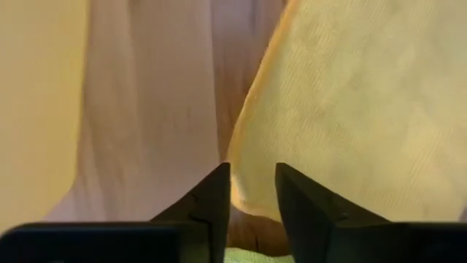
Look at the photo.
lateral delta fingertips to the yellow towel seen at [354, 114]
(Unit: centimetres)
right: 6.2
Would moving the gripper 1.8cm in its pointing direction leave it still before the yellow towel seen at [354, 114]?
Yes.
